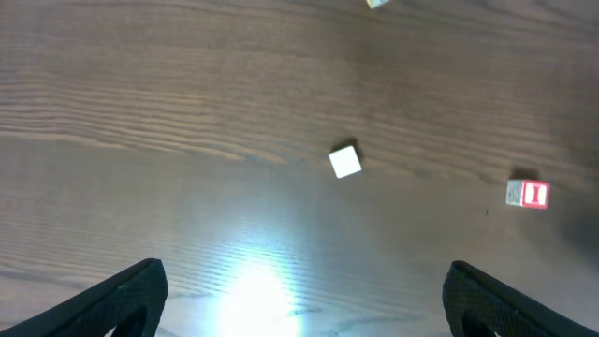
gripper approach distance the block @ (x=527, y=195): 231 mm
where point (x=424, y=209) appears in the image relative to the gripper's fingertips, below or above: Above
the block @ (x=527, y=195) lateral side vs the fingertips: Right
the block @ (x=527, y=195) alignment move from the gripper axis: Right: 263 mm, down: 110 mm
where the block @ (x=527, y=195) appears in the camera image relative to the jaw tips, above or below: Above
